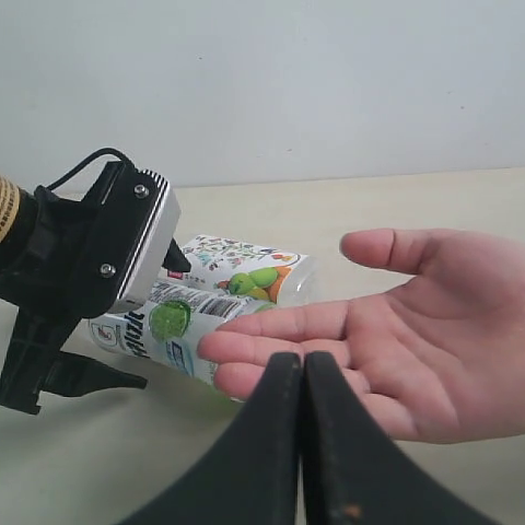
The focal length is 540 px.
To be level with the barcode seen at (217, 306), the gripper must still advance 21 cm.
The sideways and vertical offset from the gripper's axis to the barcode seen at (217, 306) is 5 cm left and 8 cm down.
